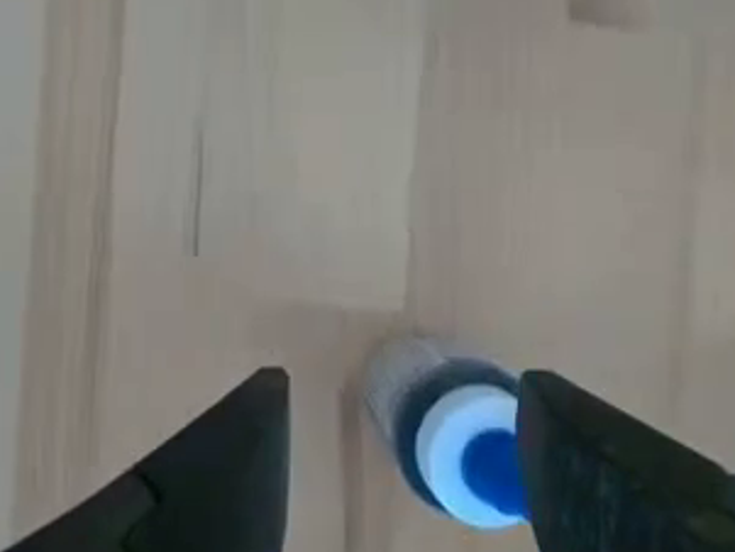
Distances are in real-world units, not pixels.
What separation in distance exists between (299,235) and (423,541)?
0.107 metres

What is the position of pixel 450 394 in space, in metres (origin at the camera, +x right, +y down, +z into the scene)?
(0.018, 0.026, 0.175)

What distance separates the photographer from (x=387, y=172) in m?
0.256

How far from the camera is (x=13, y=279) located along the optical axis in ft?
0.814

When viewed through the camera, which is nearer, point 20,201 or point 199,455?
point 199,455

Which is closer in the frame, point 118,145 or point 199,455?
point 199,455

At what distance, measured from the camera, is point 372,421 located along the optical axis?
257mm

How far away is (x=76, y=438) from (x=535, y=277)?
0.514 ft

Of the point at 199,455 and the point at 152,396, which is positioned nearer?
the point at 199,455

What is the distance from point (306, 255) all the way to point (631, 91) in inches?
4.67

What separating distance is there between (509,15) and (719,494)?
0.214m

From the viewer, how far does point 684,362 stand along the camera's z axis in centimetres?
26.5

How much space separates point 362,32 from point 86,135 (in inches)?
3.69

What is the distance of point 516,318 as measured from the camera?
0.260m

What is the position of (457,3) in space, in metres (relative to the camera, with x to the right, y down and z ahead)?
(0.029, -0.088, 0.257)

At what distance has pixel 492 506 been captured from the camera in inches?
6.23

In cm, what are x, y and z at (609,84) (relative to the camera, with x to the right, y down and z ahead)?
(7.9, -6.2, 26.1)

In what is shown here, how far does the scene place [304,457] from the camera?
10.08 inches

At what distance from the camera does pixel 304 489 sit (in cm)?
25.6

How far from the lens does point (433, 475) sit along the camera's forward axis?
0.163 metres

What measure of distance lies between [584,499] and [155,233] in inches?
7.53
